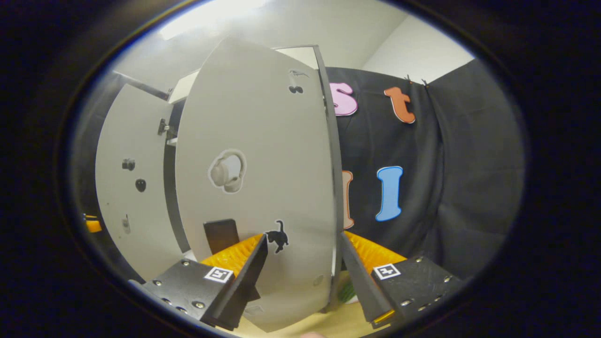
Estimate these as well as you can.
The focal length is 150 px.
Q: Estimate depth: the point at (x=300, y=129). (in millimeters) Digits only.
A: 243
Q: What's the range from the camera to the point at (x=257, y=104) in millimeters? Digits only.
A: 189
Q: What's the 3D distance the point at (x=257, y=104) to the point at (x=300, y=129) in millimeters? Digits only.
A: 86
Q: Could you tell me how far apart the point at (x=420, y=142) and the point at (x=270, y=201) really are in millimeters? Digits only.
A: 876
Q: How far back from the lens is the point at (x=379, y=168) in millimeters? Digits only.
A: 644
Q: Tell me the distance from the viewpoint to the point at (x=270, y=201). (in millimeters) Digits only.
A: 195
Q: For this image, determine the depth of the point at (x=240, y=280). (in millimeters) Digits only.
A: 62
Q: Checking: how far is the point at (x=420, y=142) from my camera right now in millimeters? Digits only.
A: 644
